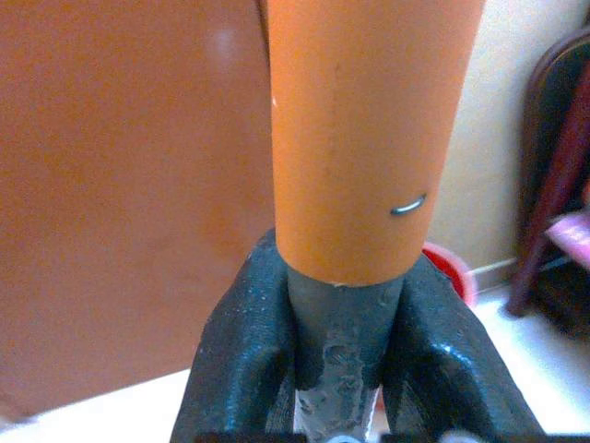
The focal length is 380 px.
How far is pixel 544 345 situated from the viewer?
897 millimetres

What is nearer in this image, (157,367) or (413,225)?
(413,225)

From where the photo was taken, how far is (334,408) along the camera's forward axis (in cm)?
7.8

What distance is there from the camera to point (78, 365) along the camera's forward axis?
851 mm

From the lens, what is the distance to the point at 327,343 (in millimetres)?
66

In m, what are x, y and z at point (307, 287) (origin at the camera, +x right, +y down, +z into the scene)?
(0.001, 0.011, 0.062)

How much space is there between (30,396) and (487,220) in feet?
3.78

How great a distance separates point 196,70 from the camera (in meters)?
0.56

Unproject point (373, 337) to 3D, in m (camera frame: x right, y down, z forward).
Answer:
(0.013, 0.020, 0.066)

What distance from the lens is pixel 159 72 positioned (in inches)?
21.44

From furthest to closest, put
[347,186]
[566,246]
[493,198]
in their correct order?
1. [493,198]
2. [566,246]
3. [347,186]

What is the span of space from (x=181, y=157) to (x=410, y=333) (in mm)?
619

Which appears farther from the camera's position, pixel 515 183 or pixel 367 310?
pixel 515 183

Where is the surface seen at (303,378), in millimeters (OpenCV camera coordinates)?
(1, 31, 76)

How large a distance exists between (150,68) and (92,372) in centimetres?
71.4

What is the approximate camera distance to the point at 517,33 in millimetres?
656

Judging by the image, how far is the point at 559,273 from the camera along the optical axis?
2.760 feet

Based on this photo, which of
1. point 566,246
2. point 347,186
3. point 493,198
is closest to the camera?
point 347,186

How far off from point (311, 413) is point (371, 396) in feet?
0.04

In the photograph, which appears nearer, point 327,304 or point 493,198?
point 327,304

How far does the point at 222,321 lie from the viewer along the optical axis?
0.06m

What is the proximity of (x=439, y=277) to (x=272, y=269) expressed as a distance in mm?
32

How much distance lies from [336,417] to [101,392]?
1.05m
